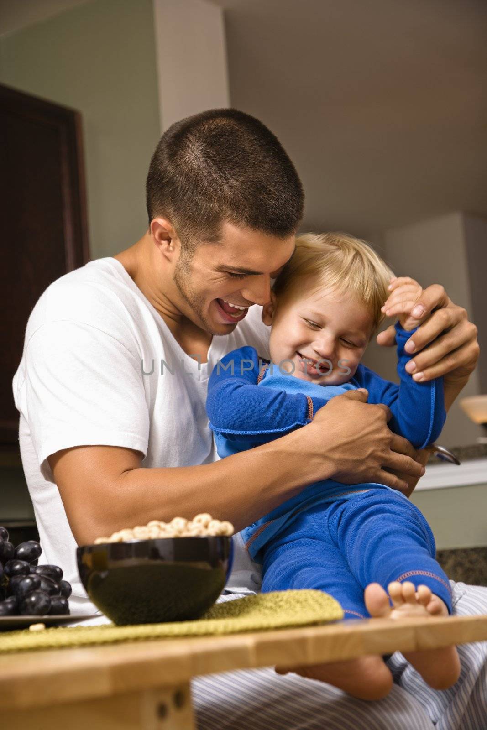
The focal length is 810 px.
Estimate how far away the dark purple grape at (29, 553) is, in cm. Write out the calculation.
Edges: (14, 552), (41, 552)
Real size ~ 3.6 cm
Apparent size = 41 - 14 = 27 px
Depth = focal length * real size / apparent size = 810 * 3.6 / 27 = 108.0 cm
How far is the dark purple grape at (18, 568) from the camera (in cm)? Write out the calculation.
Edges: (3, 569), (30, 565)
Real size ~ 3.4 cm
Apparent size = sqrt((30 - 3)**2 + (569 - 565)**2) = 27 px
Depth = focal length * real size / apparent size = 810 * 3.4 / 27 = 102.0 cm
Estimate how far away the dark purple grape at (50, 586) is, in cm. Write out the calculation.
Edges: (39, 577), (60, 591)
Real size ~ 3.1 cm
Apparent size = sqrt((60 - 39)**2 + (591 - 577)**2) = 25 px
Depth = focal length * real size / apparent size = 810 * 3.1 / 25 = 100.4 cm
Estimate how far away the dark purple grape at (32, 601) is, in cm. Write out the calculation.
Edges: (18, 605), (50, 605)
Real size ~ 3.7 cm
Apparent size = 50 - 18 = 32 px
Depth = focal length * real size / apparent size = 810 * 3.7 / 32 = 93.7 cm
